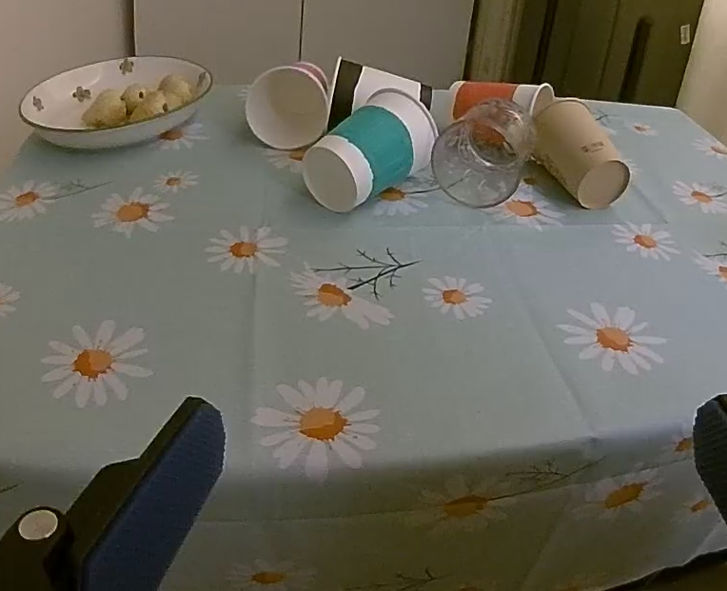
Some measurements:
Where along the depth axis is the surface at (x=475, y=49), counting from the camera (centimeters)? 164.7 cm.
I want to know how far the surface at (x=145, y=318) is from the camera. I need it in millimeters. 335 mm.
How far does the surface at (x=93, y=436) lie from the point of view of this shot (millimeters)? 266 mm.
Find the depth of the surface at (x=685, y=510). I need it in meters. 0.355 m.
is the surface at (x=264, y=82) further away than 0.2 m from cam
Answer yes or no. Yes.
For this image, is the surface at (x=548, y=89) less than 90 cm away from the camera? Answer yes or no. Yes.
